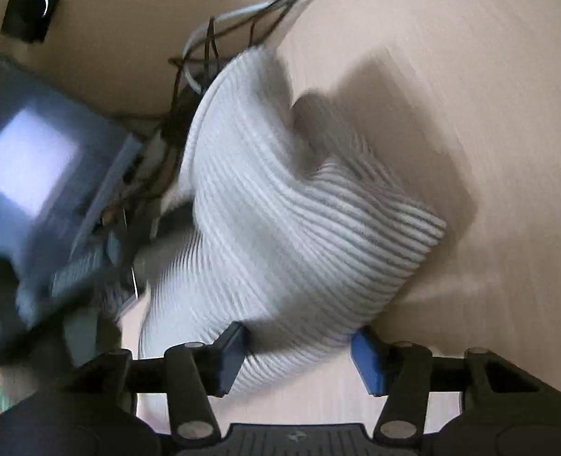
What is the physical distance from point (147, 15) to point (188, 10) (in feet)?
0.19

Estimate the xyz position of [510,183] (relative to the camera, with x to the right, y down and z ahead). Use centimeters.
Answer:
(9.3, -1.9, 11.7)

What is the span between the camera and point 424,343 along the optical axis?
0.13 metres

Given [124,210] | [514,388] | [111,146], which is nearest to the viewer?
[514,388]

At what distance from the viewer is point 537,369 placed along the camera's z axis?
0.285 ft

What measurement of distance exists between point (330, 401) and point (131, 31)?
48.8 cm

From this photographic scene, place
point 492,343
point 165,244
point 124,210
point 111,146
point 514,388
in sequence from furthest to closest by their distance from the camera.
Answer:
1. point 124,210
2. point 111,146
3. point 165,244
4. point 492,343
5. point 514,388

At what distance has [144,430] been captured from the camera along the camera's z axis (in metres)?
0.05

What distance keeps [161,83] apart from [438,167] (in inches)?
17.71

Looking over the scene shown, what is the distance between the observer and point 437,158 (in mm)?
152

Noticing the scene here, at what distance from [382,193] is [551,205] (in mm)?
68

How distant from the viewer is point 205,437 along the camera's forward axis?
53 millimetres

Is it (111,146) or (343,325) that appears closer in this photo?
(343,325)

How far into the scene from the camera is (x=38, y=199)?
37.5 cm

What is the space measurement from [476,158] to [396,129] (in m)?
0.06

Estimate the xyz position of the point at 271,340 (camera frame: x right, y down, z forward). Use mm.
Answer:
(-4, 42, 126)

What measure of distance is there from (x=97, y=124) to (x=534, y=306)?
349mm

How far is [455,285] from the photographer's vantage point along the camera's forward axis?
12.5 centimetres

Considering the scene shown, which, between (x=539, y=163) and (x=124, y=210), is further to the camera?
(x=124, y=210)

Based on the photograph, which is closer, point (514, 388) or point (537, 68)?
point (514, 388)

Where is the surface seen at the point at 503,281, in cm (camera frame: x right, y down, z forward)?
(8.4, 1.9, 10.9)

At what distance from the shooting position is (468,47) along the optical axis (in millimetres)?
156

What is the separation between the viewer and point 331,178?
121 mm
